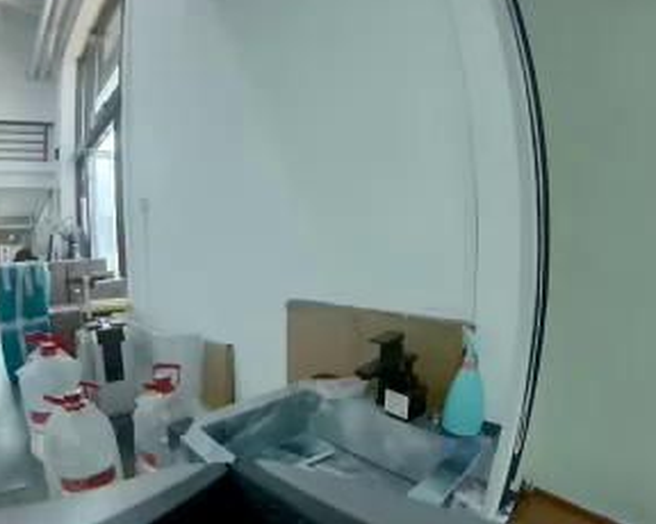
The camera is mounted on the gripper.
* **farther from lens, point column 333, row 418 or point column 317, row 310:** Point column 317, row 310
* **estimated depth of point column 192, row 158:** 5ft
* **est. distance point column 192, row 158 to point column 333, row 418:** 4ft
